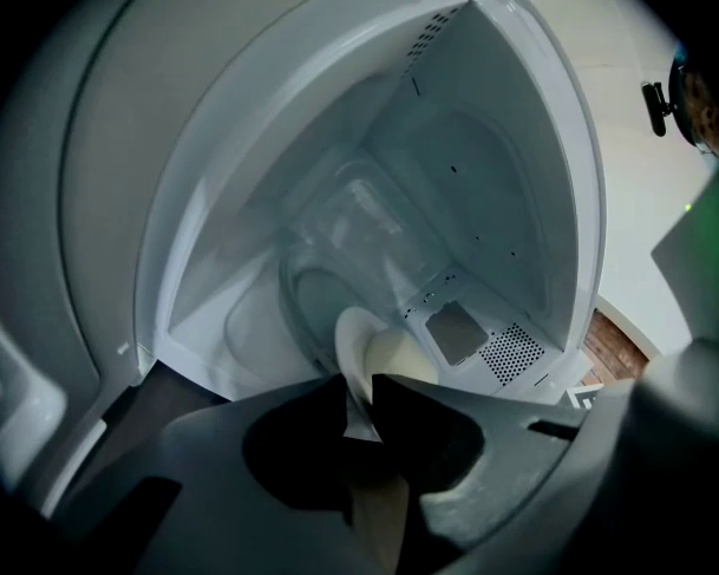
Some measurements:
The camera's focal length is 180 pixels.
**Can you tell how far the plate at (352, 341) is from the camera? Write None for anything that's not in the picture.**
12.0 cm

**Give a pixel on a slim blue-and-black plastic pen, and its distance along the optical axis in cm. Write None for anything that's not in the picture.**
None

